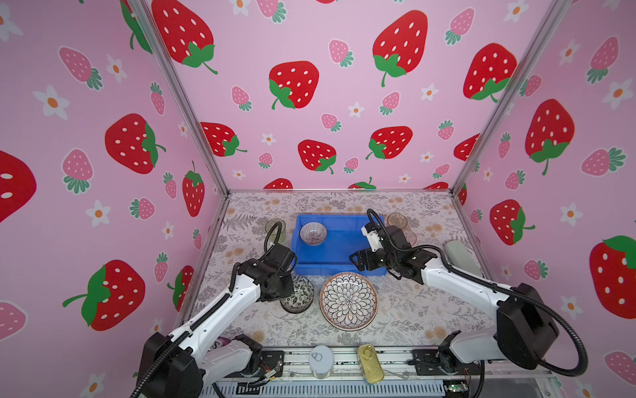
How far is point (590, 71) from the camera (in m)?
0.622
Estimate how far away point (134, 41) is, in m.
0.691
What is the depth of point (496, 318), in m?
0.445
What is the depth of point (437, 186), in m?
1.274
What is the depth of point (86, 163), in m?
0.557
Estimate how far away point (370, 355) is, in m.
0.732
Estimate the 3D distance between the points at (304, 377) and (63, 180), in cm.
78.1
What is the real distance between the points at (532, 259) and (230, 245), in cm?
112.4
